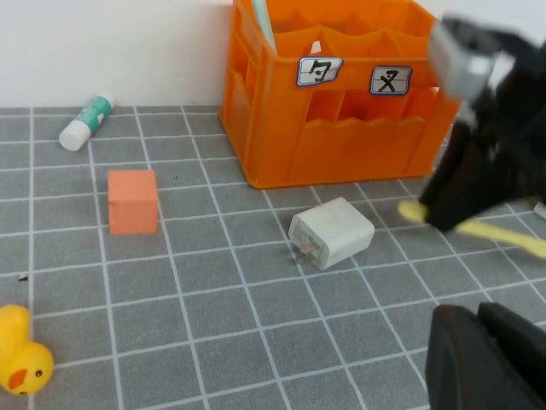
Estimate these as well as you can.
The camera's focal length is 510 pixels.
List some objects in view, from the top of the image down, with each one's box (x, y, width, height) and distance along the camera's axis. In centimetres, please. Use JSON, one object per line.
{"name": "orange plastic crate", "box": [220, 0, 239, 189], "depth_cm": 45.4}
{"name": "green glue stick", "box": [59, 92, 56, 59], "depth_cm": 48.5}
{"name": "orange cube", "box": [107, 170, 52, 65], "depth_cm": 39.7}
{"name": "white power adapter", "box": [288, 197, 87, 73], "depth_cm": 41.8}
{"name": "yellow rubber duck", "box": [0, 305, 55, 90], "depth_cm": 29.1}

